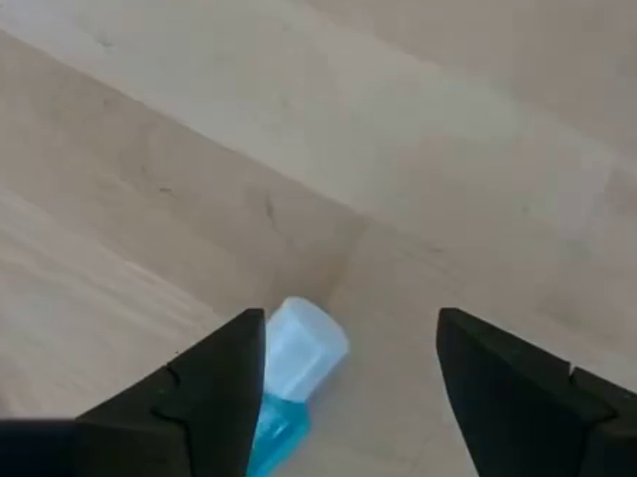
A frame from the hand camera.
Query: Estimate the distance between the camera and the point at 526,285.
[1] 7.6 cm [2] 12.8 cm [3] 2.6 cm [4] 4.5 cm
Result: 2
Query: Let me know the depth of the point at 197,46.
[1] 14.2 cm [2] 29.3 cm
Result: 1
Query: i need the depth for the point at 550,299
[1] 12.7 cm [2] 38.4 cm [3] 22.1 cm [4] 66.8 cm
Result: 1
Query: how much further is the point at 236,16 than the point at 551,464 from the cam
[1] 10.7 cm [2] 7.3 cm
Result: 2
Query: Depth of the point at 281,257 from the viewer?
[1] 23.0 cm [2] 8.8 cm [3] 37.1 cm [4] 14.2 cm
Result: 4
